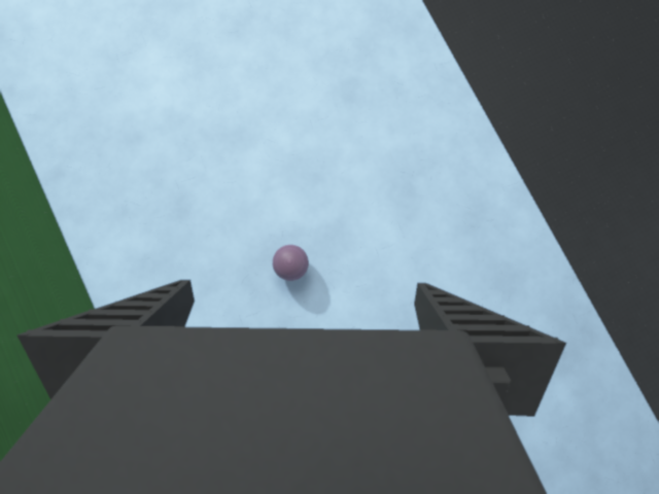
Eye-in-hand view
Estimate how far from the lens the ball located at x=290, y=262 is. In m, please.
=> 0.37
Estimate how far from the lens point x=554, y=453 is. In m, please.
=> 0.40
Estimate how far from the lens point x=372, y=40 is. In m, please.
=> 0.44
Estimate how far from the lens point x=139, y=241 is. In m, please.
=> 0.40
